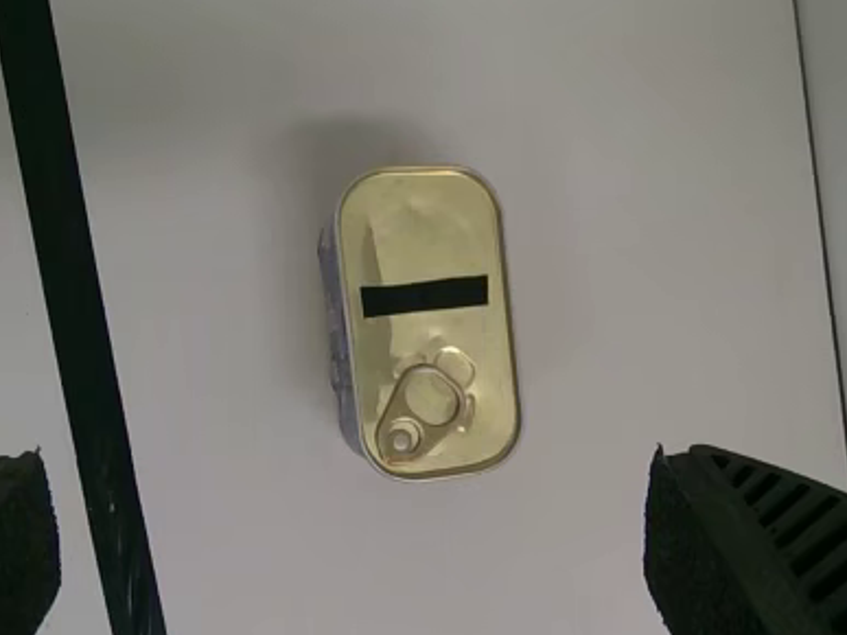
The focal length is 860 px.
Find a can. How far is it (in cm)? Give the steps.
Pixel: (423, 377)
Endpoints: (404, 169), (433, 476)
Apparent size = sqrt((433 - 404)^2 + (476 - 169)^2) = 308 px
Actual size ≈ 9.9 cm
Distance = focal length * actual size / apparent size = 860 * 9.9 / 308 = 27.6 cm
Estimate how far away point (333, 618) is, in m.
0.320
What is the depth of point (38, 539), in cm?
11.1
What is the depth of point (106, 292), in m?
0.295
